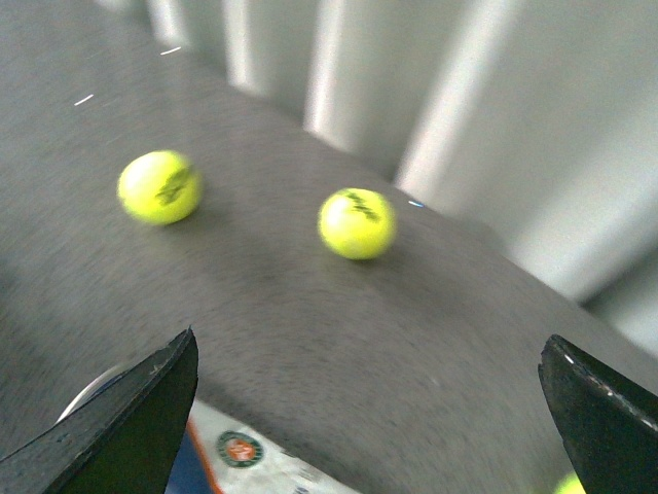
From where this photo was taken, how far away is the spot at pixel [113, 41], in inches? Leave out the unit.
23.4

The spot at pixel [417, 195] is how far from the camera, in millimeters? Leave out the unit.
483

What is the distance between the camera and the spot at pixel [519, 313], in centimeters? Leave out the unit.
40.9

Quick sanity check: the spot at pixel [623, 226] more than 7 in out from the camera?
Yes

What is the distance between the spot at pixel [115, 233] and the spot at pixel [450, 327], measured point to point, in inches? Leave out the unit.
13.3

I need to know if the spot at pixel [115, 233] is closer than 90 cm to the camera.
Yes

